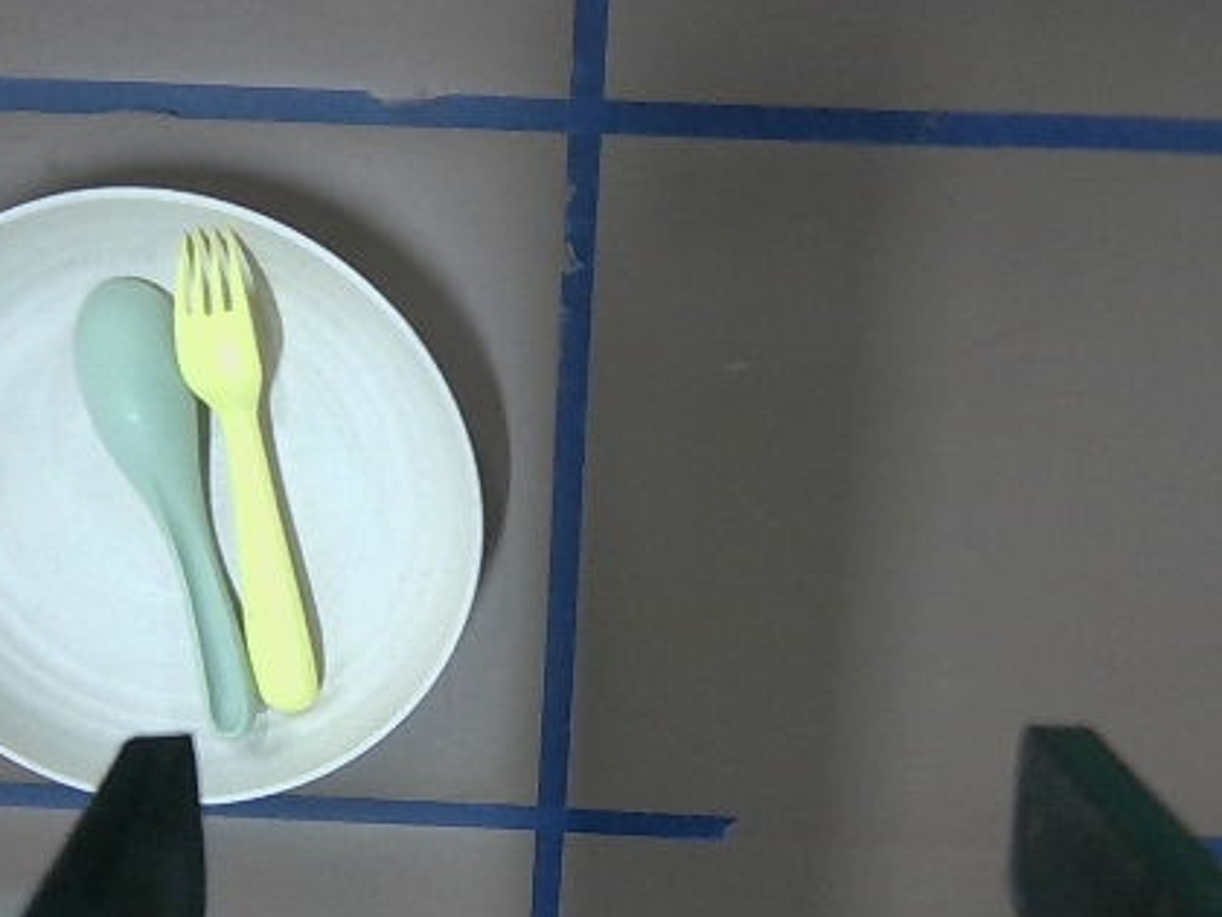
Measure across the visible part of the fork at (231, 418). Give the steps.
Physical size: about 15.6 cm
Opposite edges: (199, 230), (281, 710)
Size in the image = sqrt((281 - 199)^2 + (710 - 230)^2) = 487 px
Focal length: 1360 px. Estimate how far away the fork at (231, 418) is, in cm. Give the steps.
Distance from the camera = focal length * physical size / size in the image = 1360 * 15.6 / 487 = 43.6 cm
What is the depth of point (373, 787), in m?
0.471
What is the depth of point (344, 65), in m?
0.399
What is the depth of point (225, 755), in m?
0.448
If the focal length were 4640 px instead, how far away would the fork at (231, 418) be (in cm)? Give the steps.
Distance from the camera = focal length * physical size / size in the image = 4640 * 15.6 / 487 = 148.6 cm
